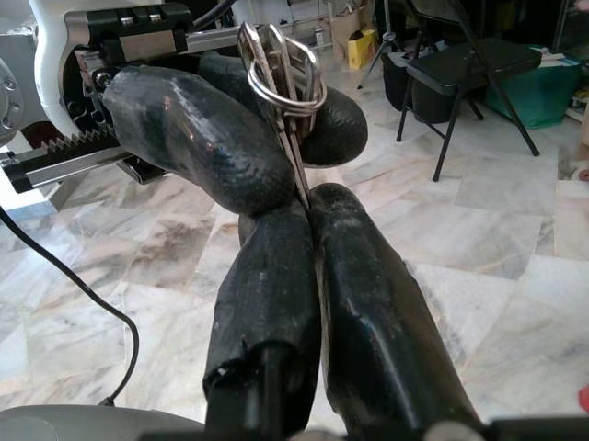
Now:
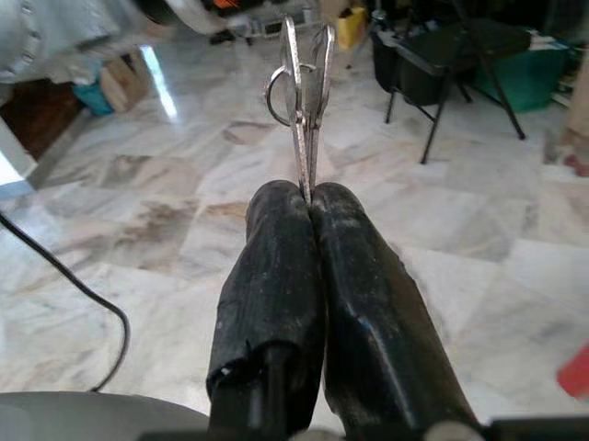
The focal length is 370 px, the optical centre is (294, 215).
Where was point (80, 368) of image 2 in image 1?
[98, 385]
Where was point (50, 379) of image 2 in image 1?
[68, 396]
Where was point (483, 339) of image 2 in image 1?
[500, 358]
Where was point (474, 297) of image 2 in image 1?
[489, 314]
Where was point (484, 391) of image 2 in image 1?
[502, 412]
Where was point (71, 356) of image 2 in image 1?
[89, 373]
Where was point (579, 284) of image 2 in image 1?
out of view
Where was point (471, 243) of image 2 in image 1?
[485, 260]
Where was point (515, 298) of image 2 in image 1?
[532, 315]
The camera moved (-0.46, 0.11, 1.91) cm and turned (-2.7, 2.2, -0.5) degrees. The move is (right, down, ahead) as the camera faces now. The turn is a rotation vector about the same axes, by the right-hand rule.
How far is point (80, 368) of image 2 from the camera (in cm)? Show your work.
In image 1: (98, 385)
Lens distortion: small
With the camera's turn undone = (98, 385) rotated by (2.7, -2.2, 0.5) degrees = (82, 366)
Parallax in x = 82 − 80 = 2 px, too small to triangulate
Estimated depth ≈ 106.3 cm
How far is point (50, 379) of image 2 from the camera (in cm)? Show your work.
In image 1: (68, 396)
Lens distortion: small
With the camera's turn undone = (68, 396) rotated by (2.7, -2.2, 0.5) degrees = (52, 377)
Parallax in x = 52 − 50 = 2 px, too small to triangulate
Estimated depth ≈ 105.6 cm
